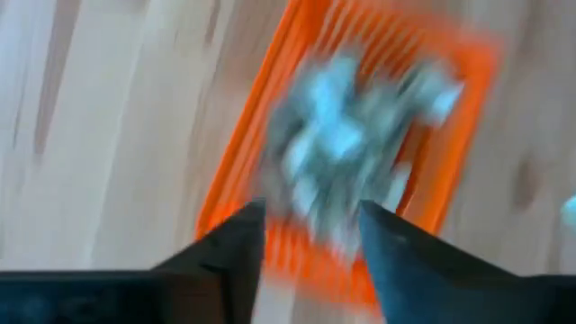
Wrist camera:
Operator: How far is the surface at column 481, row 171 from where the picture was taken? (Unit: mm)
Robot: The surface at column 481, row 171 sits about 205 millimetres away.
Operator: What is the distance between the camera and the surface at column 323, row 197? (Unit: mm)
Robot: 156 millimetres or so.
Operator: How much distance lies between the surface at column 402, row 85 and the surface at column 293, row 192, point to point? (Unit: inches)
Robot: My estimate is 3.2 inches.
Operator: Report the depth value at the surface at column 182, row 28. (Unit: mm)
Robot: That's 196 millimetres.
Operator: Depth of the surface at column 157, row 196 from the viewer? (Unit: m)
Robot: Its depth is about 0.187 metres.
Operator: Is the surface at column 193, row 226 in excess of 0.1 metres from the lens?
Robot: yes
